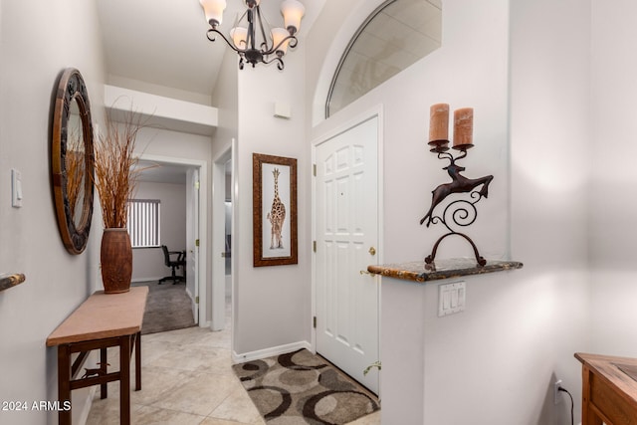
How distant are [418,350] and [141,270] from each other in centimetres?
749

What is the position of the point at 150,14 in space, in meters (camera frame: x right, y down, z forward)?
(-1.59, -1.88, 2.79)

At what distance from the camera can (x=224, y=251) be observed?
3.74 metres

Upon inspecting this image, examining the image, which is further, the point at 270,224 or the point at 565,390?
the point at 270,224

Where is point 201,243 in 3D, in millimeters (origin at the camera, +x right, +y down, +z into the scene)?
(-1478, 390, 3721)

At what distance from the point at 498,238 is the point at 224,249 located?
315 cm

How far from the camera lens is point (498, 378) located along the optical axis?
1259mm

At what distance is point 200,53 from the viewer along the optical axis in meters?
3.34

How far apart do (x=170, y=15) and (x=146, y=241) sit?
5858 mm

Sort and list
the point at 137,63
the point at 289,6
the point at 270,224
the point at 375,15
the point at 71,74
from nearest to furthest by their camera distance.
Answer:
the point at 71,74
the point at 289,6
the point at 375,15
the point at 270,224
the point at 137,63

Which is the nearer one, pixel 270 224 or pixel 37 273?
pixel 37 273

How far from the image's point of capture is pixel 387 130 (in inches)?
78.4

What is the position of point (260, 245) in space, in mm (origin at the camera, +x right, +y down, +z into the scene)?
(-553, 312, 2797)

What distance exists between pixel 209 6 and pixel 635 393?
2.69m

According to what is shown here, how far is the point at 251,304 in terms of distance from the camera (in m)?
2.75

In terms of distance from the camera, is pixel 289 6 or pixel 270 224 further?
pixel 270 224

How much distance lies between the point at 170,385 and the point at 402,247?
6.85ft

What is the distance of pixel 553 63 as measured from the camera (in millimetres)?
1544

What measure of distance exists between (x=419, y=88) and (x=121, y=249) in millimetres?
2203

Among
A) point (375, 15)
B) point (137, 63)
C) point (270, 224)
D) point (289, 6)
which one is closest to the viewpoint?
point (289, 6)

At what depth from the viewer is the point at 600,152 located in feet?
5.46

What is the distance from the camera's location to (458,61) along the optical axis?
1541mm

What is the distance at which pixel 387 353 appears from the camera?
1170mm
